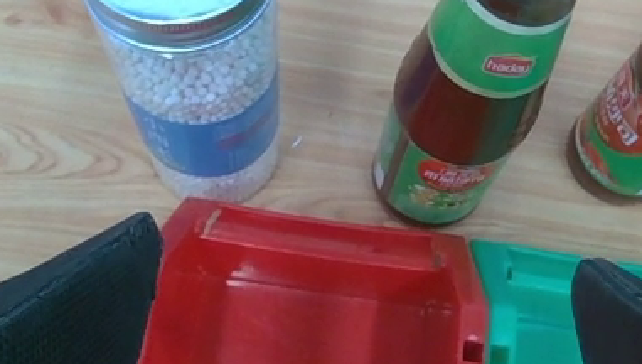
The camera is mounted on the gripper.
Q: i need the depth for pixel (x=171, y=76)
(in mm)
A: 229 mm
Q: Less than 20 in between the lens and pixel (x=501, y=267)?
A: yes
